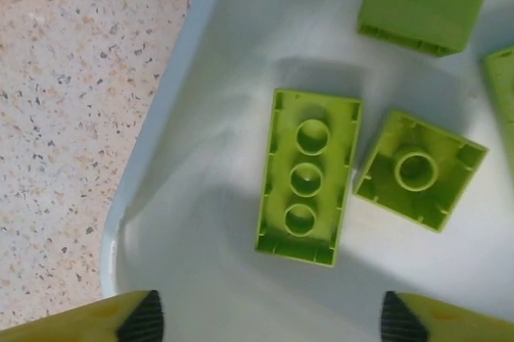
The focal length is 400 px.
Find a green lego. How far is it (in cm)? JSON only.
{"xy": [313, 134], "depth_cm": 14.5}
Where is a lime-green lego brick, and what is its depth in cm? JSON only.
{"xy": [420, 6], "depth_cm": 11.1}
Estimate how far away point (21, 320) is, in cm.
20.8
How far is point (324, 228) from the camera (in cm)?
15.2
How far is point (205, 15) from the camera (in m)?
0.09
